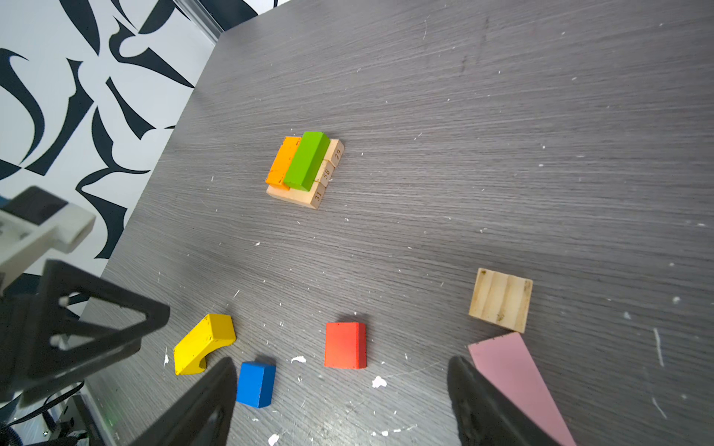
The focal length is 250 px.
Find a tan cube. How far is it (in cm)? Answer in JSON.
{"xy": [500, 300], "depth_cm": 15.0}
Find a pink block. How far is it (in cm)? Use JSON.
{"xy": [510, 367], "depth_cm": 13.8}
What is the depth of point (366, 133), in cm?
27.2
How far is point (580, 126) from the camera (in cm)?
17.1
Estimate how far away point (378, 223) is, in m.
0.226
